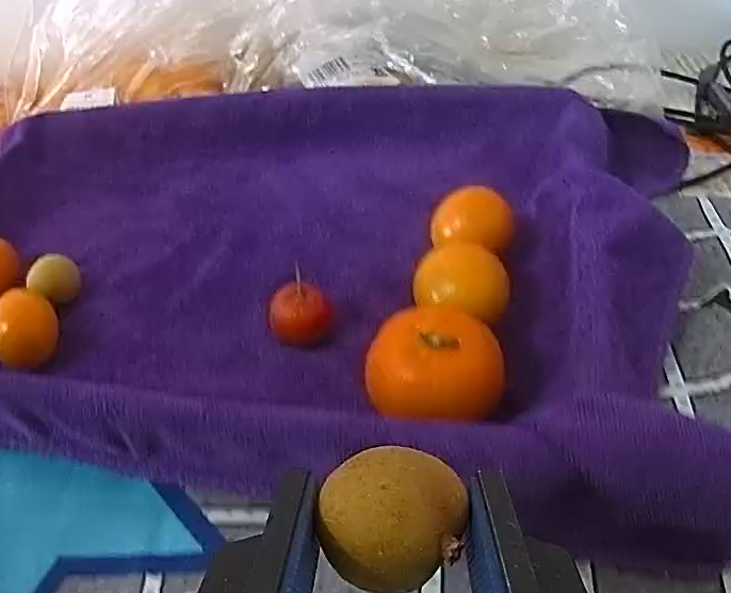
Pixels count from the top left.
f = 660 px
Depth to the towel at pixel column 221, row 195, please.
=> 32.9 cm
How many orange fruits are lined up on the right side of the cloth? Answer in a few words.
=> Three orange fruits
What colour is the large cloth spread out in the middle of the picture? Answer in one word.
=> Purple
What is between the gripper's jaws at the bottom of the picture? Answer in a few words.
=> A round brown fruit
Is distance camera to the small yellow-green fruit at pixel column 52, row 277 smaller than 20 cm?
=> no
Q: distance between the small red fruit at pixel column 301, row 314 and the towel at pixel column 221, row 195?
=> 12.3 cm
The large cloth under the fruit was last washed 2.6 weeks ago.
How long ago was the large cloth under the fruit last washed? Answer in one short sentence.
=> It was last washed 2.6 weeks ago.
